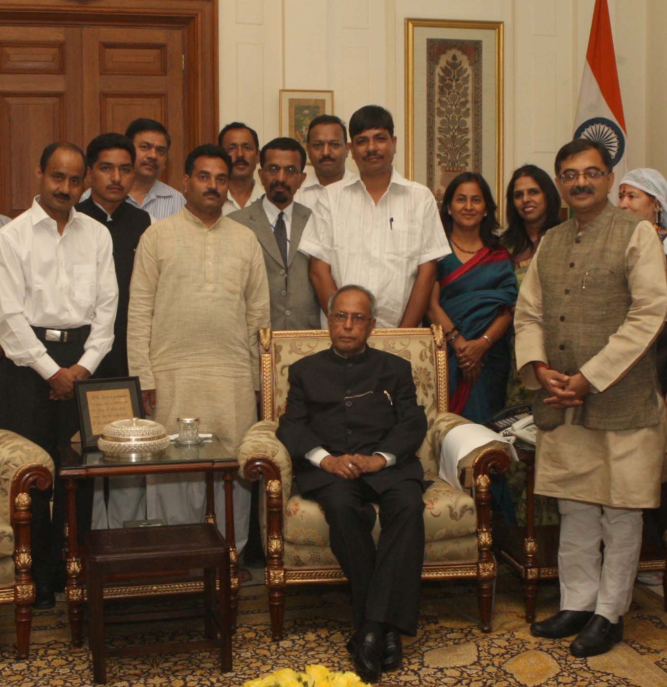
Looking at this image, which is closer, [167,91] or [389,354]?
[389,354]

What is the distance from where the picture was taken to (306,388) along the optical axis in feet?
11.2

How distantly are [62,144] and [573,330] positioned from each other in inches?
79.4

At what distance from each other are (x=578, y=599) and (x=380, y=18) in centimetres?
397

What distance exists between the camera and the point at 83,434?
325cm

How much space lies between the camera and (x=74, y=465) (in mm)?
3047

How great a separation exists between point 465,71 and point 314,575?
3.87 meters

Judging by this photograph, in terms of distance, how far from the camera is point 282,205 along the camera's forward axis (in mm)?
4129

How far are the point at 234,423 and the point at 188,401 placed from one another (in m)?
0.20

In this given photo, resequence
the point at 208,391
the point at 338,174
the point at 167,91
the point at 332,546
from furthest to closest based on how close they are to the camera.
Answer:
the point at 167,91 > the point at 338,174 > the point at 208,391 > the point at 332,546

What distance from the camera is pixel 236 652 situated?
3.07 m

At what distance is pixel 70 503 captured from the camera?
3102mm

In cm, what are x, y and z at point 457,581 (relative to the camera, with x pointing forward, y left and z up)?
(376, -51, -97)

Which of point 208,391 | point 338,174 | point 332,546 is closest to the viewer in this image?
point 332,546

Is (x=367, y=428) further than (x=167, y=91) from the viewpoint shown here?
No

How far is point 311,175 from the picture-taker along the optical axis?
507cm

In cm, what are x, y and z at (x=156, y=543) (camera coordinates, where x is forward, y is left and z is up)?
(290, 56, -63)

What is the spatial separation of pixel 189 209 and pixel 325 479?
1.30 metres

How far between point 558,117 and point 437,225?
2468 millimetres

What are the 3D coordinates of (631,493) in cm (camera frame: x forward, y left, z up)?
(303, -98, -49)

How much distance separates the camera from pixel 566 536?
3250mm

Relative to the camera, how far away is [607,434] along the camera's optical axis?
122 inches

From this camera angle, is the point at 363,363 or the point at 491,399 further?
the point at 491,399
